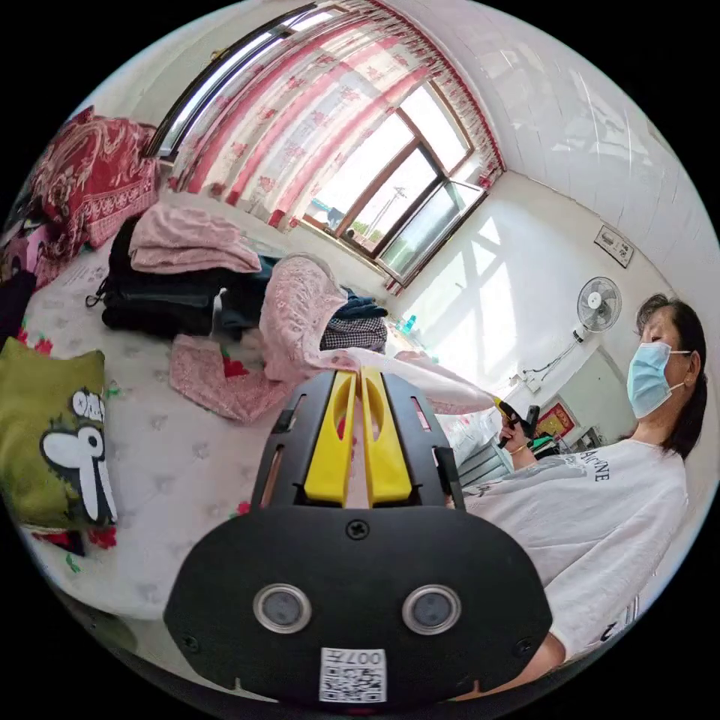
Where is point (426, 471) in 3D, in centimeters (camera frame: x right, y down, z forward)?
(2.2, 3.7, 6.7)

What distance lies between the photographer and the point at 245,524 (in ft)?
0.14

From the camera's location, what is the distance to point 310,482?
0.208 feet

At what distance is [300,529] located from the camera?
0.147 feet

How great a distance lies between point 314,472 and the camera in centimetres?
6.6

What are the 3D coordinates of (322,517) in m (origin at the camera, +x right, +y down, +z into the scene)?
(-0.011, 0.041, 0.048)

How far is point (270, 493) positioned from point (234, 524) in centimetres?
1.8

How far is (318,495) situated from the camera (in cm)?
6.0

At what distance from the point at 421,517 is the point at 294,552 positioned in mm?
35

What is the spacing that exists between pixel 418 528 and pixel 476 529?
0.057 ft

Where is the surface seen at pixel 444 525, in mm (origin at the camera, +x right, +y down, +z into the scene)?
(22, 43, 46)

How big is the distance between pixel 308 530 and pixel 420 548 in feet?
0.10

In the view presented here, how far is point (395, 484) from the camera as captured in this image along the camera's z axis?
64mm

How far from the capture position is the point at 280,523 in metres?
0.05

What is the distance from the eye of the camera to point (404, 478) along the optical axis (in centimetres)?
6.6

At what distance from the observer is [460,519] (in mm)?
47
